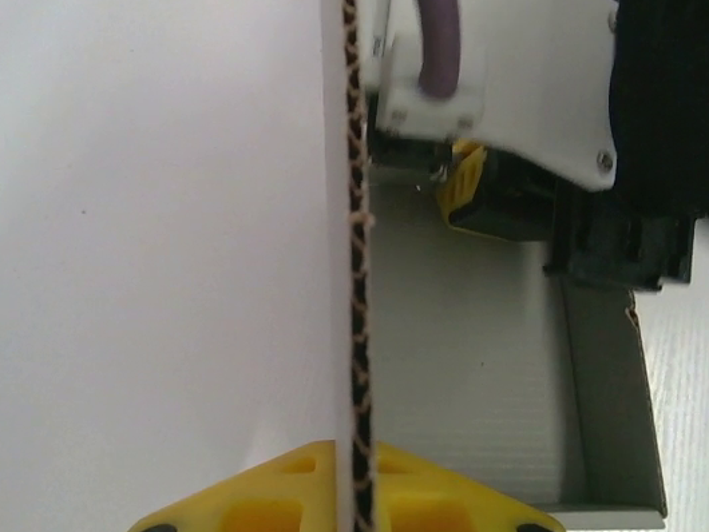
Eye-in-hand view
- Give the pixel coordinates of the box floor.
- (479, 357)
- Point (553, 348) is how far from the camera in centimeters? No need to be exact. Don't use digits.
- twenty-four centimetres
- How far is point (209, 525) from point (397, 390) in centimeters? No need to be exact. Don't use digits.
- seventeen centimetres
